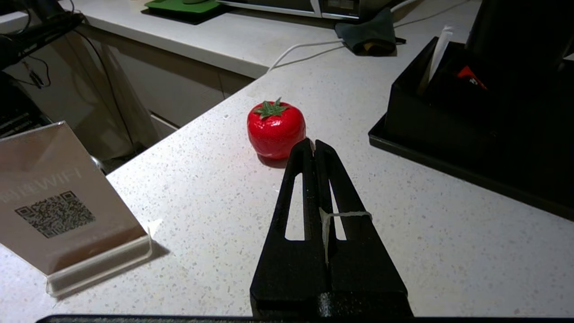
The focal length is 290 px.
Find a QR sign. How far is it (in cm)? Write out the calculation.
Pixel: (58, 202)
Opposite edges: (8, 247), (104, 175)
Span in pixels = sqrt((104 - 8)^2 + (247 - 175)^2) = 120 px
Actual span ≈ 10.5 cm
Depth = focal length * actual span / span in pixels = 290 * 10.5 / 120 = 25.4 cm
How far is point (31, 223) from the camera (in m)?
0.246
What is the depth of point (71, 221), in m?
0.262
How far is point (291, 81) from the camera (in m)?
0.539
